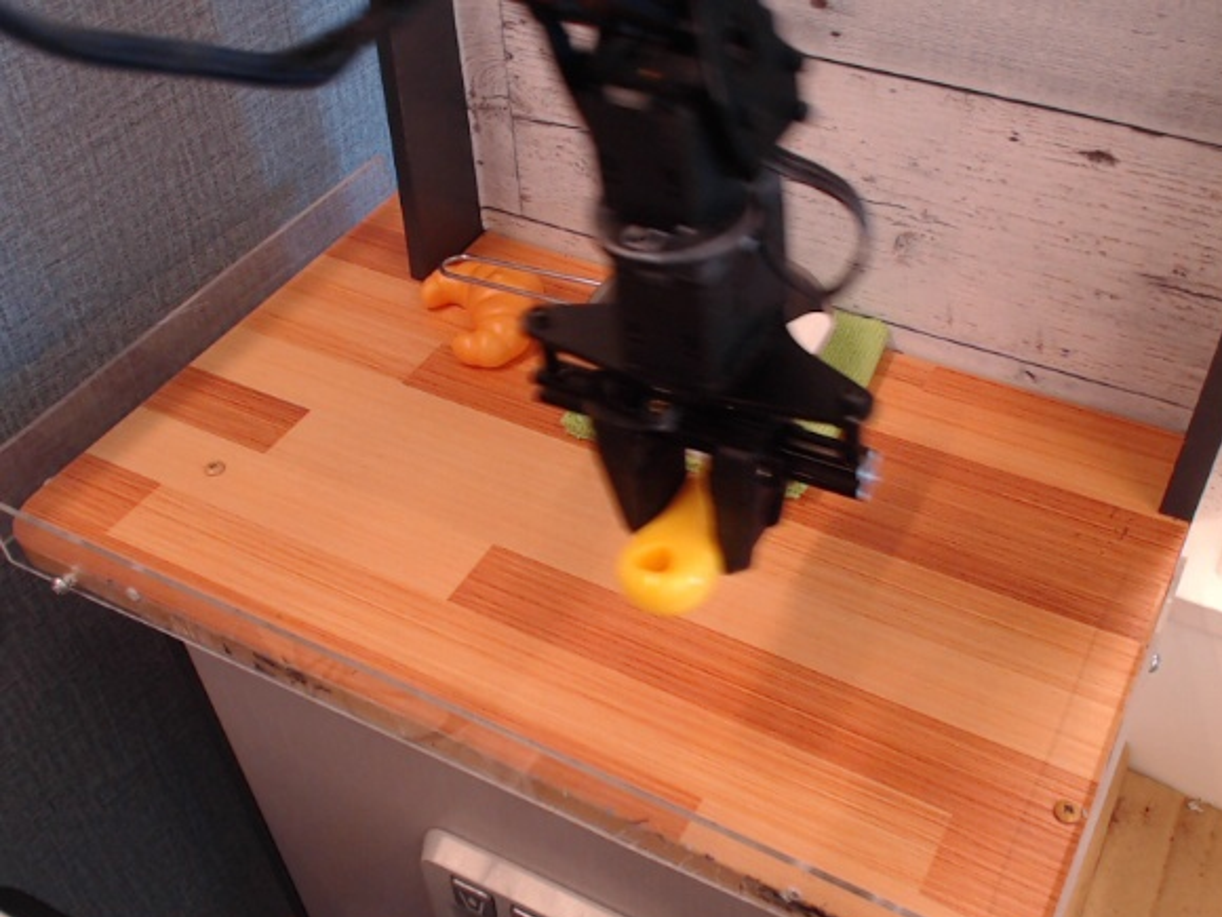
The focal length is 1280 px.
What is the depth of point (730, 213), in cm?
30.6
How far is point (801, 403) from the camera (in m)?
0.323
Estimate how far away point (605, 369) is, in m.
0.358
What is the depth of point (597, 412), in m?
0.354
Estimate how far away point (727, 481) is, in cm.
34.4
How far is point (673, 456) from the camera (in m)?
0.383
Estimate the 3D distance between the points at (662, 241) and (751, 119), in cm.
3.5
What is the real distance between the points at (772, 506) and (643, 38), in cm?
13.9
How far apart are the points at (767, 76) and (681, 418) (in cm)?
9.9
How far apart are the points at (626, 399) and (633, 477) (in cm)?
2.3
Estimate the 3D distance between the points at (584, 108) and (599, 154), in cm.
1.3
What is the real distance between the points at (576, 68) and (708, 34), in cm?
4.2
